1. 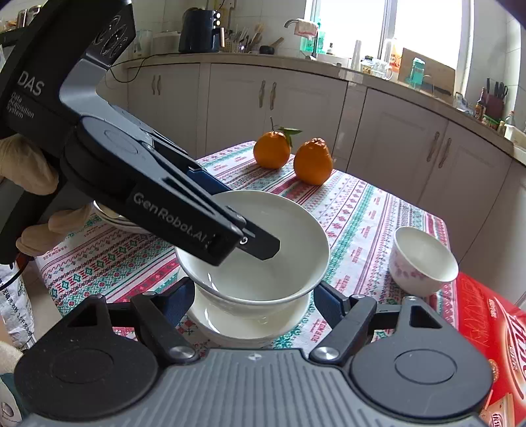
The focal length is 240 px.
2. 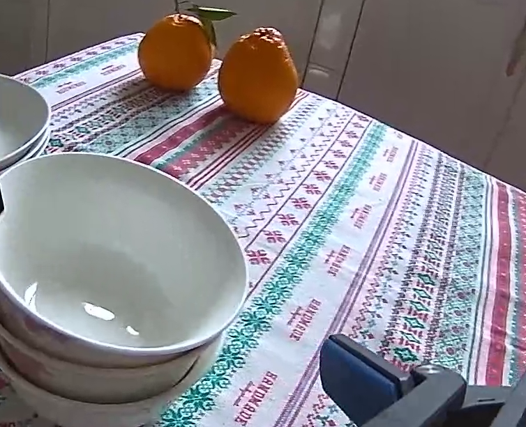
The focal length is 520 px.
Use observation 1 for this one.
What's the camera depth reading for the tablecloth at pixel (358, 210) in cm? About 43.2 centimetres from the camera.
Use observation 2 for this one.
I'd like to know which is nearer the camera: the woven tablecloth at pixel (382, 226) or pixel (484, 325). Pixel (484, 325) is the nearer one.
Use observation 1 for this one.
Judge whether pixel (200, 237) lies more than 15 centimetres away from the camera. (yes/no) no
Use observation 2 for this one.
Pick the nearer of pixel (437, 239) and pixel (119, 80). Pixel (437, 239) is closest.
